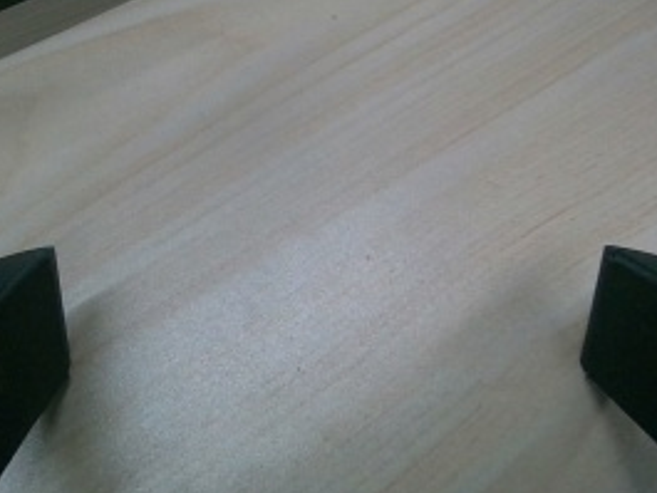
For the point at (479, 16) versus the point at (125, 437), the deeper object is the point at (479, 16).
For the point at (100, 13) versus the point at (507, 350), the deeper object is the point at (100, 13).
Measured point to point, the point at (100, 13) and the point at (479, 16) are 11.2 cm apart.
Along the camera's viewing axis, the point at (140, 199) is 12.3 cm out.
